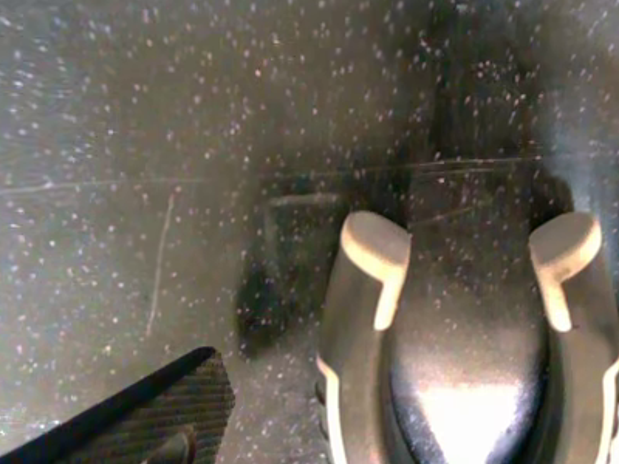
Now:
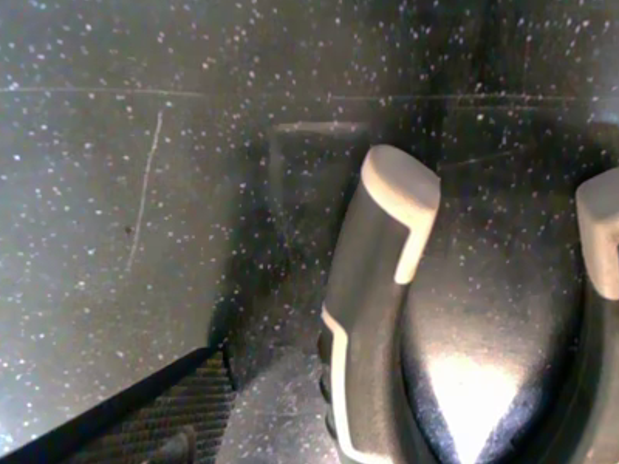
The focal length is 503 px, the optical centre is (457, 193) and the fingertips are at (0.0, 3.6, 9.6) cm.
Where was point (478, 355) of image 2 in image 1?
[461, 389]
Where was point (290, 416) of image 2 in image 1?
[296, 457]
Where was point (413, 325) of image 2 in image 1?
[400, 365]
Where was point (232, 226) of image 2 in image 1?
[236, 288]
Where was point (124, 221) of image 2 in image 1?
[143, 291]
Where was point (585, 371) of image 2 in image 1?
[554, 398]
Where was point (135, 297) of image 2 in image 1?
[154, 357]
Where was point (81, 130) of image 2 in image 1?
[105, 216]
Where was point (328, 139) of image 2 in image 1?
[314, 209]
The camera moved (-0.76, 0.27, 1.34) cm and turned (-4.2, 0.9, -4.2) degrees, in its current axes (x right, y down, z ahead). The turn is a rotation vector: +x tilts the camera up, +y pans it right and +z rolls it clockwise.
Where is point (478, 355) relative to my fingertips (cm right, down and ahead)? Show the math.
Match in image 1: (461, 389)
Lens distortion: small
With the camera's turn undone = (461, 389) rotated by (4.2, -0.9, 4.2) degrees = (440, 347)
Disparity in x = 440 - 478 = -38 px
Pixels from centre = 440 - 457 = -17 px
Depth = (focal length * move right - pixels from centre * move ahead) / disparity = (503 * (-0.76) - (-17) * 1.34) / (-38) = (-382.28 - (-22.78)) / (-38) = -359.5 / (-38) = 9.5 cm
Right of the camera = (x - centre x) * depth / focal length = (478 - 457) * 9.5 / 503 = 0.4 cm
Down from the camera = (y - centre y) * depth / focal length = (355 - 193) * 9.5 / 503 = 3.1 cm
Offset = (right, down, depth) - fingertips = (0.4, 3.1, 9.5) - (0.0, 3.6, 9.6) = (0.4, -0.5, -0.1) cm
Between the fingers? yes
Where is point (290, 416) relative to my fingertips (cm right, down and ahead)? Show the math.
Match in image 1: (296, 457)
Lens distortion: small
With the camera's turn undone = (296, 457) rotated by (4.2, -0.9, 4.2) degrees = (276, 401)
Disparity in y = 401 - 416 = -15 px
Pixels from centre = 401 - 193 = 208 px
Depth = (focal length * move down - pixels from centre * move ahead) / disparity = (503 * 0.27 - 208 * 1.34) / (-15) = (135.81 - 278.72) / (-15) = -142.91 / (-15) = 9.5 cm
Right of the camera = (x - centre x) * depth / focal length = (290 - 457) * 9.5 / 503 = -3.2 cm
Down from the camera = (y - centre y) * depth / focal length = (416 - 193) * 9.5 / 503 = 4.2 cm
Offset = (right, down, depth) - fingertips = (-3.2, 4.2, 9.5) - (0.0, 3.6, 9.6) = (-3.2, 0.6, -0.1) cm
Between the fingers? maybe
